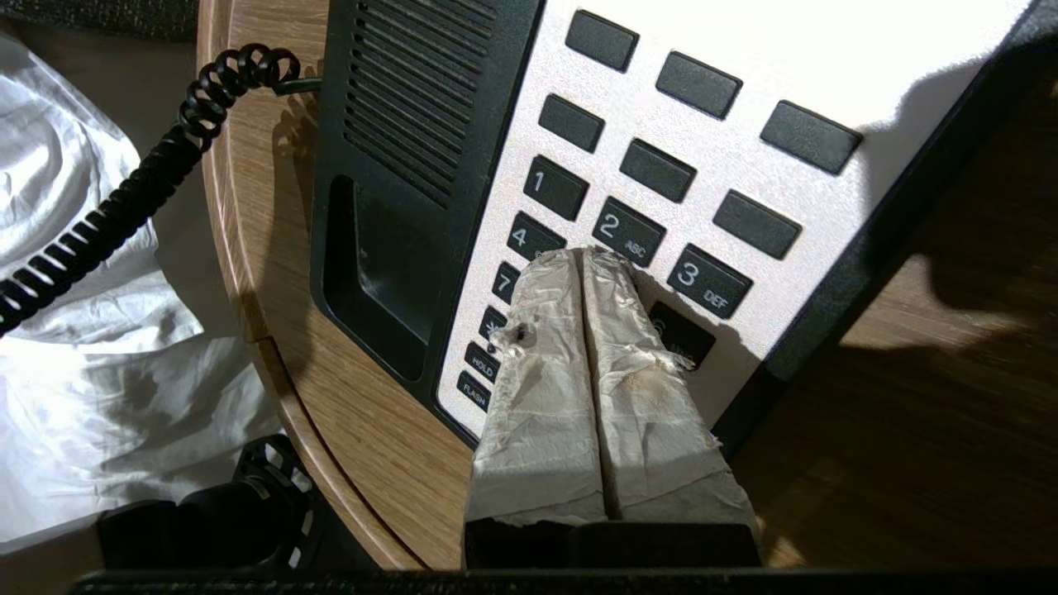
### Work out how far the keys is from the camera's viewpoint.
0.112 m

